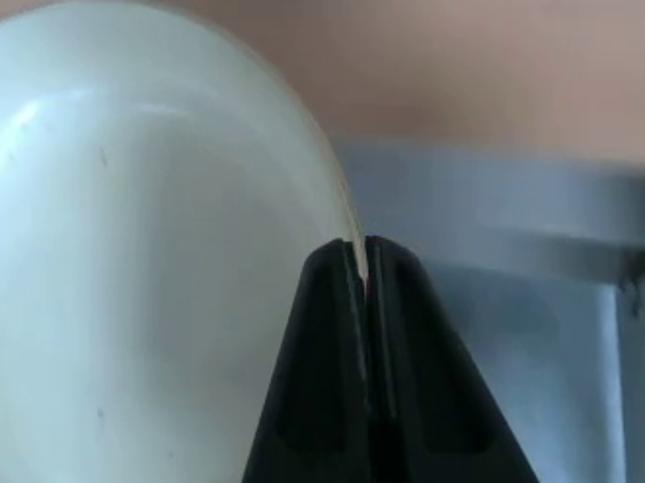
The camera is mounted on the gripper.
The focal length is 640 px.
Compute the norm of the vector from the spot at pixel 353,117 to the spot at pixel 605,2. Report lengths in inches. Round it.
~4 in

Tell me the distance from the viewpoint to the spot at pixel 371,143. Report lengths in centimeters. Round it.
~25 cm

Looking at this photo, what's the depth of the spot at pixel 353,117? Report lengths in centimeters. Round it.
~26 cm

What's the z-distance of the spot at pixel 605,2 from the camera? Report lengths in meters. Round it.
~0.23 m

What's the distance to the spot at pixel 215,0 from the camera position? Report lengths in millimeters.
~276 mm

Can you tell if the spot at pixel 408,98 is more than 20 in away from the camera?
no

